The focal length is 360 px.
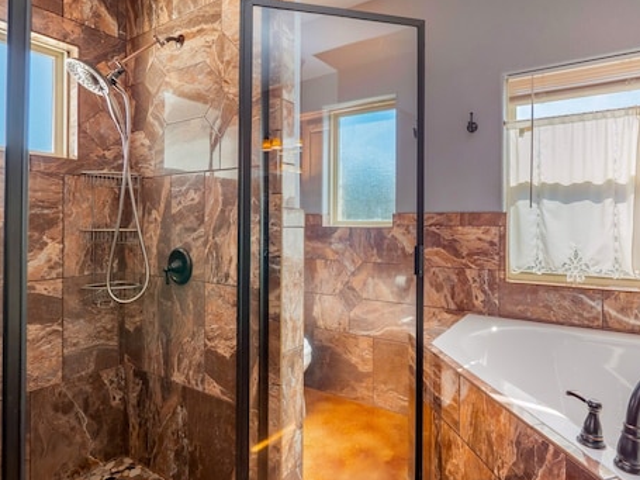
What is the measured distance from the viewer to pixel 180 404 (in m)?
1.83

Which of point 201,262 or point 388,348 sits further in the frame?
point 388,348

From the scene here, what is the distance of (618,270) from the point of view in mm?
1680

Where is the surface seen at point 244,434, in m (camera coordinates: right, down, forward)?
(-0.28, 0.76, 1.52)

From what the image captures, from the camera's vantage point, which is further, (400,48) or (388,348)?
(388,348)

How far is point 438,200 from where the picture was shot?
7.30 ft

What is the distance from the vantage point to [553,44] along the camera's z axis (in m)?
1.78

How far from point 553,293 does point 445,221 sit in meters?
0.74

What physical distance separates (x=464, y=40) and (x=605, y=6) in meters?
0.74

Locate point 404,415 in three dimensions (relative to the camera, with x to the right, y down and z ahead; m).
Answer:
(0.46, 0.91, 1.88)

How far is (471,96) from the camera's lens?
2063 millimetres

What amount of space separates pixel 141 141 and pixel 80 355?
1078 mm

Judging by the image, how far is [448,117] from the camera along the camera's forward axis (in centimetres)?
217

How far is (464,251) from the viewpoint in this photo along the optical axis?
213 centimetres

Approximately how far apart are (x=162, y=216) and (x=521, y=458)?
176 cm

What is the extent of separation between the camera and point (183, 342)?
1812 millimetres

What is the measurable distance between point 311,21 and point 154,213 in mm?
1182

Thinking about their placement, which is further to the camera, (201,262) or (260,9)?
(201,262)

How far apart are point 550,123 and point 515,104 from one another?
0.24 metres

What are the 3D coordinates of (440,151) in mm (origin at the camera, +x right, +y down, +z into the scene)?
(795, -578, 2205)

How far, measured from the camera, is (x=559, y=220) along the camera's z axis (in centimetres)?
184
